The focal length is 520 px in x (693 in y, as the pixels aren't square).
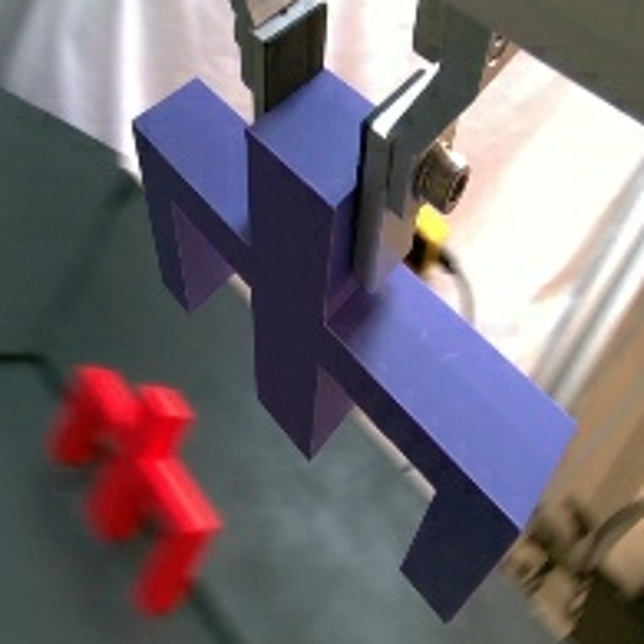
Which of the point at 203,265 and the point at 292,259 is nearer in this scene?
the point at 292,259

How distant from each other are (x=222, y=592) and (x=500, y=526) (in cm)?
36.7

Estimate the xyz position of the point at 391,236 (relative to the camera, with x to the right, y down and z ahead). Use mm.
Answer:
(17, -16, 127)

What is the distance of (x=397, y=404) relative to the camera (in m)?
0.137

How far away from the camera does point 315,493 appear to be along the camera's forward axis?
49.5 centimetres

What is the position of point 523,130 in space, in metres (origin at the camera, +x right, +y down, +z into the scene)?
(0.199, -0.142, 0.518)

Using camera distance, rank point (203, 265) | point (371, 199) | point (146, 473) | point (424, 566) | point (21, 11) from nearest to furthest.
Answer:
point (371, 199), point (424, 566), point (203, 265), point (146, 473), point (21, 11)

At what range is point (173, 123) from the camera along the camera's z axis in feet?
0.591

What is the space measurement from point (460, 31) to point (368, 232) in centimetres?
4.2

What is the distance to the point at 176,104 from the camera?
185mm

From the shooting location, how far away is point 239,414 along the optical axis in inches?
20.60

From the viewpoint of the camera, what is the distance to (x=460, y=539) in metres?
0.143

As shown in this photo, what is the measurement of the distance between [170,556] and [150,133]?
28.8cm

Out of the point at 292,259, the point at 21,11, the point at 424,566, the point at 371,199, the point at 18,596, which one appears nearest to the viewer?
the point at 371,199

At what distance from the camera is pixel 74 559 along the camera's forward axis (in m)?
0.384

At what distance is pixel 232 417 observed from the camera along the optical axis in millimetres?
521

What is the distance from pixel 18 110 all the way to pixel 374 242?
51.8 centimetres

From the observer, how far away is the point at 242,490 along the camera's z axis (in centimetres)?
48.7

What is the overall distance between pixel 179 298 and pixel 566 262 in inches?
16.44

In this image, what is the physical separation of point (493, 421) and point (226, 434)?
1.332 ft

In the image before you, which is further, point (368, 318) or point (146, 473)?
point (146, 473)

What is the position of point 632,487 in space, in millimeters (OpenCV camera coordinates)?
(1428, 571, 2438)

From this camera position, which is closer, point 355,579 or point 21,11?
point 355,579
